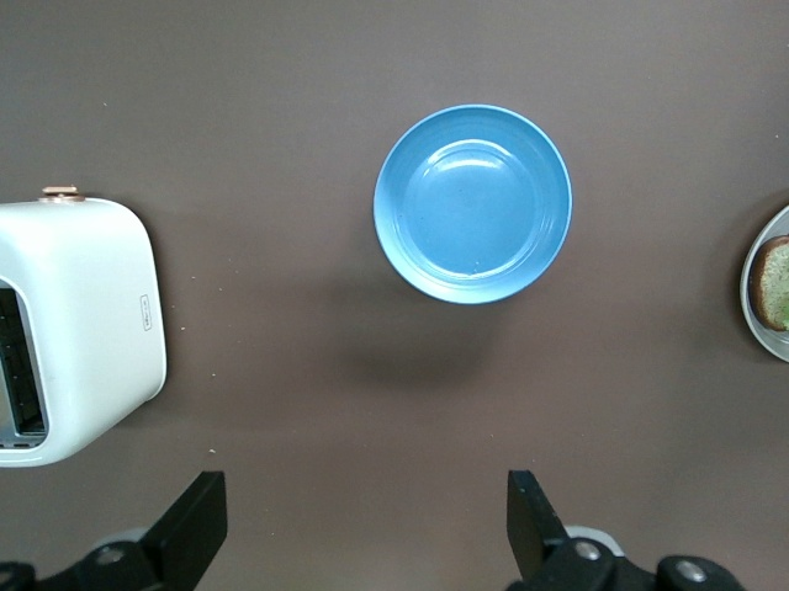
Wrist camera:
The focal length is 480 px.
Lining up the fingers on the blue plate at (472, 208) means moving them 0.09m to the right and 0.13m up.
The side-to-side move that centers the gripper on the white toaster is 0.26m to the left.
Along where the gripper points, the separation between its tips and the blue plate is 0.35m.
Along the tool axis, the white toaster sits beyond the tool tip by 0.24m.
